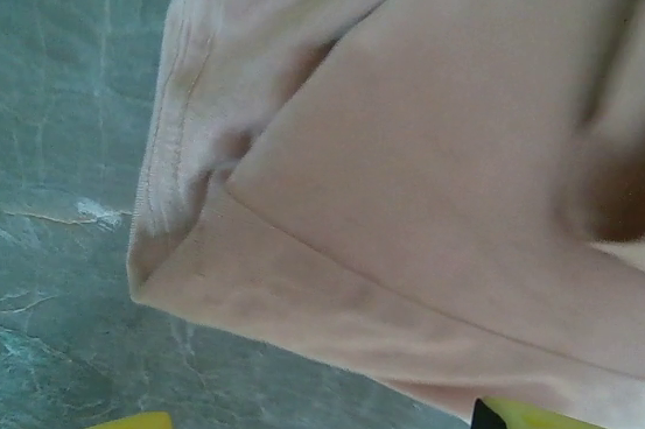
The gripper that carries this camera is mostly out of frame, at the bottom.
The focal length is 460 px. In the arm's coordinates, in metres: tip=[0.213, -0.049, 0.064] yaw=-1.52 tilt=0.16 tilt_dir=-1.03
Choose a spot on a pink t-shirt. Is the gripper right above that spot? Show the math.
Pink t-shirt: pixel (437, 194)
Spot straight below the gripper: (301, 322)
Offset right in the image ≈ 0.042 m
Offset up in the image ≈ 0.033 m
Image right, in the arm's axes = (cos(yaw), sin(yaw)) = (cos(-1.52), sin(-1.52)) = (0.051, -0.999)
Image up, in the arm's axes = (-sin(yaw), cos(yaw)) = (0.999, 0.051)
Move = offset right × image right + offset up × image up = 0.042 × (0.051, -0.999) + 0.033 × (0.999, 0.051) = (0.035, -0.040) m
New position = tip + move = (0.213, -0.049) + (0.035, -0.040) = (0.248, -0.089) m
Distance to move = √(0.035² + (-0.040)²) = 0.053 m
Lined up (within 0.02 m)? 0.053 ≥ 0.02, so no
